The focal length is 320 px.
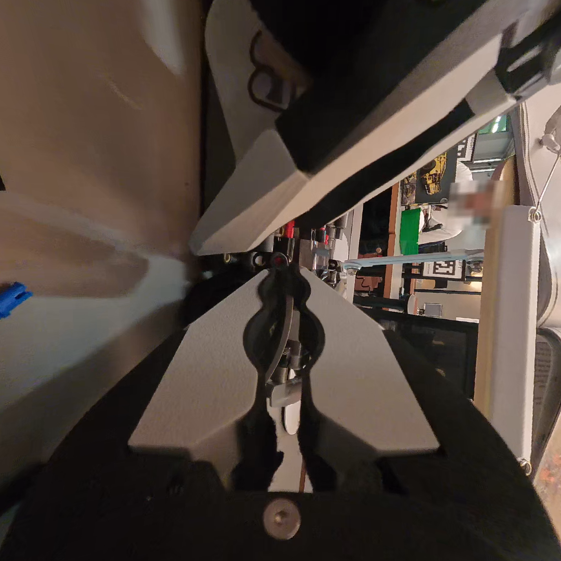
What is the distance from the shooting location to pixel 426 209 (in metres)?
1.94

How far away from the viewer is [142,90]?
124mm

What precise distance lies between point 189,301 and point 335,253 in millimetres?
259

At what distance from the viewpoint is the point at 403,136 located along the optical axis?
0.08 metres

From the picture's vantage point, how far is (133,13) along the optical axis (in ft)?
0.40

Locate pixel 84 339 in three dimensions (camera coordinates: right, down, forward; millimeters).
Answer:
(-65, 20, 106)

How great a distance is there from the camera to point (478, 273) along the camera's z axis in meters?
3.70

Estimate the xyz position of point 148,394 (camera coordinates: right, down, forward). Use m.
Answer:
(-0.031, 0.027, 0.073)

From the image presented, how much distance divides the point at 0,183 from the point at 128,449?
7.3 centimetres

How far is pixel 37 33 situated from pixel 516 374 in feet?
1.01

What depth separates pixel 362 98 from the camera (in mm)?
60

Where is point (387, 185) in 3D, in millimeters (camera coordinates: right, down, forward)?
(45, -40, 136)

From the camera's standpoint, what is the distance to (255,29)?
0.08 m

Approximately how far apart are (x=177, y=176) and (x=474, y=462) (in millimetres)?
142

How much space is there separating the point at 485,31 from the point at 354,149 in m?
0.03

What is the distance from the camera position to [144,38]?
12.5cm

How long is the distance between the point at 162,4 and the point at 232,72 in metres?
0.07

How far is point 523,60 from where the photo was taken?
72 millimetres
